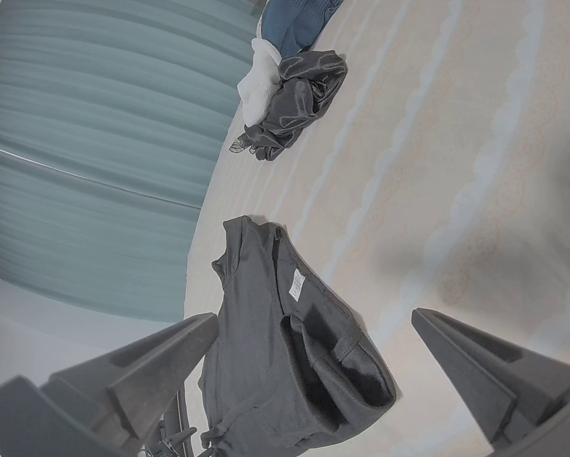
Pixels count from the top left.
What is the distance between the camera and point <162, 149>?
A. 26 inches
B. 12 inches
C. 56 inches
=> C. 56 inches
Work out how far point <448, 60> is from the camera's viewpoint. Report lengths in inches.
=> 4 inches.
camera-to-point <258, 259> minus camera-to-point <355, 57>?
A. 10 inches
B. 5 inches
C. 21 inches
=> B. 5 inches
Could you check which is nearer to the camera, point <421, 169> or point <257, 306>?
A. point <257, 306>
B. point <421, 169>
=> B. point <421, 169>
